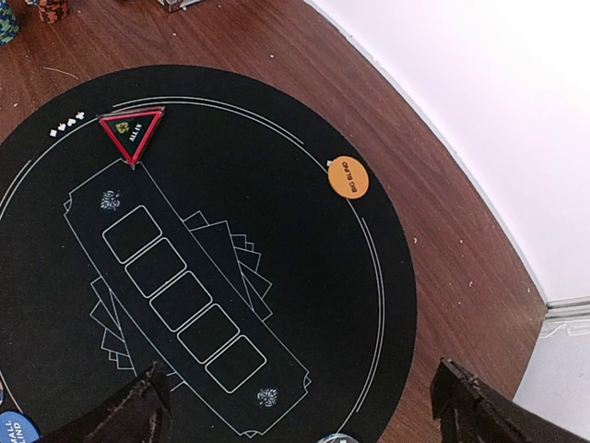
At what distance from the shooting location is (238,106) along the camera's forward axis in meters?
0.309

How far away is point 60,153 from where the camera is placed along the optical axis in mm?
229

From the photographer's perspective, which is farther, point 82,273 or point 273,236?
point 273,236

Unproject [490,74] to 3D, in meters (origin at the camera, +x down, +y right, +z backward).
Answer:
(-0.187, 0.247, -0.322)

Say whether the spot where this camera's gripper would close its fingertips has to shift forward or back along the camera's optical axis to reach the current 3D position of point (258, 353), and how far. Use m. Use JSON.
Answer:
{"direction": "forward", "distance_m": 0.161}

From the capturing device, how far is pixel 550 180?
346mm

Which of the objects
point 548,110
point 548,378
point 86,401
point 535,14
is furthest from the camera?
point 548,378

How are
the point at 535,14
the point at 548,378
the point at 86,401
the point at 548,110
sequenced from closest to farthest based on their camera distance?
1. the point at 86,401
2. the point at 535,14
3. the point at 548,110
4. the point at 548,378

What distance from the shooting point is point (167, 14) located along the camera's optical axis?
0.311m

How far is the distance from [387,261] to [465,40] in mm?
298

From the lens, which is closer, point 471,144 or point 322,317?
point 322,317

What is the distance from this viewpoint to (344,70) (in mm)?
384

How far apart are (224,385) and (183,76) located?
305mm

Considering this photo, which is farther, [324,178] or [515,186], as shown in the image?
[515,186]

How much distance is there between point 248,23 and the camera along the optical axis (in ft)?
1.147

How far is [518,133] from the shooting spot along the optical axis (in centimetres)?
34.5

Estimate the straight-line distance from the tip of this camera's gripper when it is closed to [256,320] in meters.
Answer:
0.176

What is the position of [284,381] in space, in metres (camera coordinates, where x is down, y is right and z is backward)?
(0.145, -0.013, -0.254)

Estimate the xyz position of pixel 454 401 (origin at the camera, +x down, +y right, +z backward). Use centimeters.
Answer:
(5.7, 4.8, -7.8)

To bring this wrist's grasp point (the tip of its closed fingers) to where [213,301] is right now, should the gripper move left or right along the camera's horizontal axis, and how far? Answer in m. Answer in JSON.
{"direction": "left", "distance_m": 0.074}

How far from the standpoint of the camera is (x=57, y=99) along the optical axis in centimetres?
23.8

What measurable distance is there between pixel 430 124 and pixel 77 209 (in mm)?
453

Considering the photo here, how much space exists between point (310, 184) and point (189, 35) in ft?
0.760

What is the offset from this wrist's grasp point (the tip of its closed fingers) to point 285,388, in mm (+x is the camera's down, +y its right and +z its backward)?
(97, -14, -161)

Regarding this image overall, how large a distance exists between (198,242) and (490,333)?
39.9 centimetres

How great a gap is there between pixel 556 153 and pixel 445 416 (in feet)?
1.346

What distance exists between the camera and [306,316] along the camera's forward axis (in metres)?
0.278
